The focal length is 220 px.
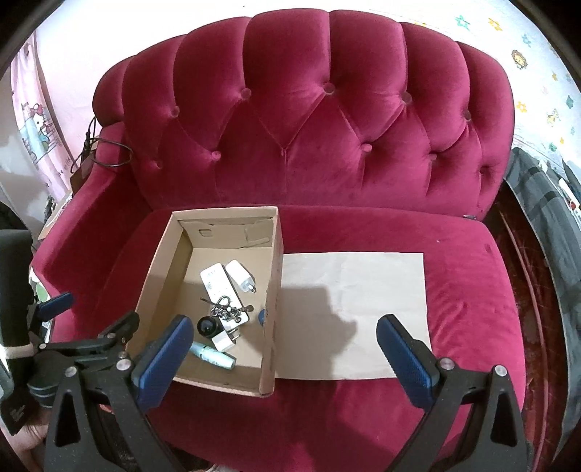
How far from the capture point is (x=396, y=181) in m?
0.484

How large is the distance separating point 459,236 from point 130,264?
2.850ft

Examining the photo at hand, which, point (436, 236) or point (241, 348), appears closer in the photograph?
point (241, 348)

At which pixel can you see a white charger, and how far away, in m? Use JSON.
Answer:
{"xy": [239, 275], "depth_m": 0.399}

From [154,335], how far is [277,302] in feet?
0.756

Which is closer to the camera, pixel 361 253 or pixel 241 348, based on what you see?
pixel 241 348

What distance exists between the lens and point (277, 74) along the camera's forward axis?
1.202 feet

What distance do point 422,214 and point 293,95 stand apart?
17.07 inches

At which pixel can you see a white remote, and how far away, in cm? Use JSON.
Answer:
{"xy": [214, 281], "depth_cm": 41.3}

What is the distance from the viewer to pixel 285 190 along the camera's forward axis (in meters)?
0.544

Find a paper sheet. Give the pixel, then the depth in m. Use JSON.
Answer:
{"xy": [363, 312], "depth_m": 0.381}

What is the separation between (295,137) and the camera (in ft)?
1.458

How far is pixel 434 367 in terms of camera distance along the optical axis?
0.203 feet

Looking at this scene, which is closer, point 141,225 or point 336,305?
point 336,305

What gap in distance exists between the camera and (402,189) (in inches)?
19.47

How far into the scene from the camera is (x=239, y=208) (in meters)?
0.391

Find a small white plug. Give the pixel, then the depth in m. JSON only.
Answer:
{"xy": [224, 341], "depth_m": 0.345}

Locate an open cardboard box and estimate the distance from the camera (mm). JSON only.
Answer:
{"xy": [163, 254], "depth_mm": 369}

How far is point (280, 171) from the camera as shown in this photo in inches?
19.98

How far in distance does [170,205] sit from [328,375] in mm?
623

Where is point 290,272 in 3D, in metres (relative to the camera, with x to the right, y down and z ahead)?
(0.006, 0.040, 0.444)

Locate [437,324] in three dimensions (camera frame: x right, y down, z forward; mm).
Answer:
(292, 141, 350)
